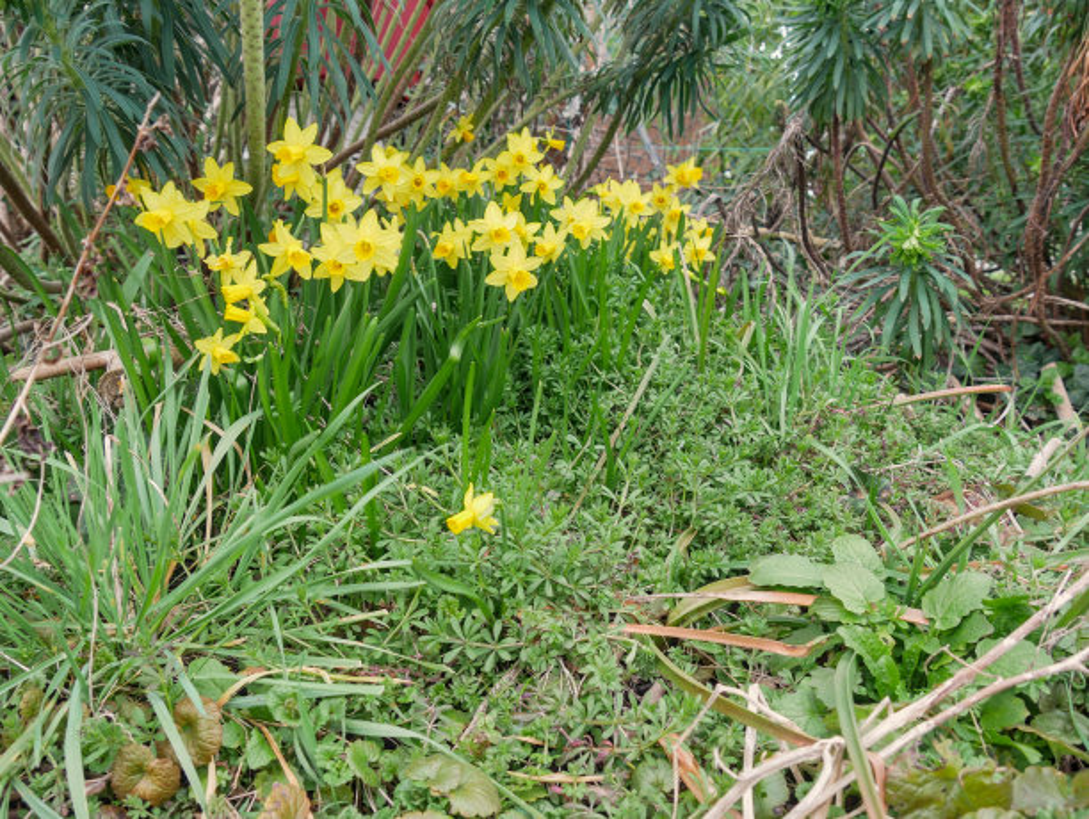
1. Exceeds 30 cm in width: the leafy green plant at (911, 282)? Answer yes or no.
No
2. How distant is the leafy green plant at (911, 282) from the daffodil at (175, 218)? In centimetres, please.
81.5
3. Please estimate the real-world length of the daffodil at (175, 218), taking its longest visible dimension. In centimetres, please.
7.0
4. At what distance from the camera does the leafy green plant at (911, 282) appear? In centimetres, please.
138.7
